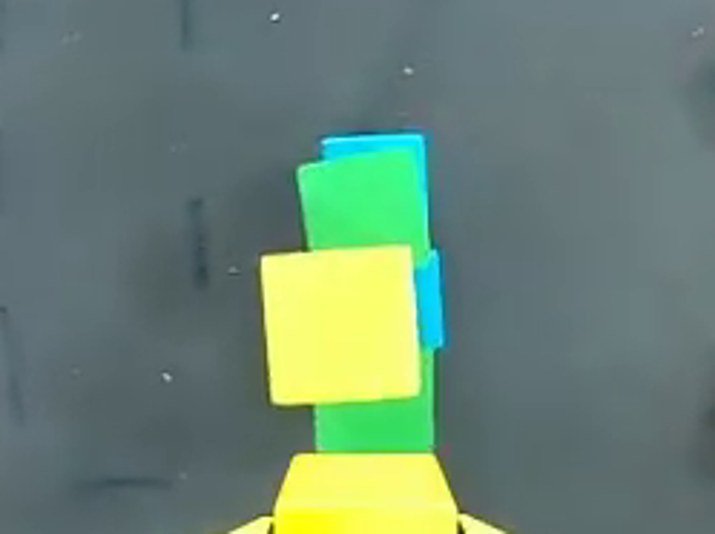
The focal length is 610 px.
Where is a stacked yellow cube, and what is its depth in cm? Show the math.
Pixel: (343, 322)
Edges: (335, 252), (346, 403)
Size in pixels = sqrt((346 - 335)**2 + (403 - 252)**2) = 151 px
Physical size ~ 3.0 cm
Distance from the camera = focal length * physical size / size in pixels = 610 * 3.0 / 151 = 12.1 cm
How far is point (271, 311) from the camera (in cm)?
12.0
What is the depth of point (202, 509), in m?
0.21
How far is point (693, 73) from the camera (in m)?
0.20
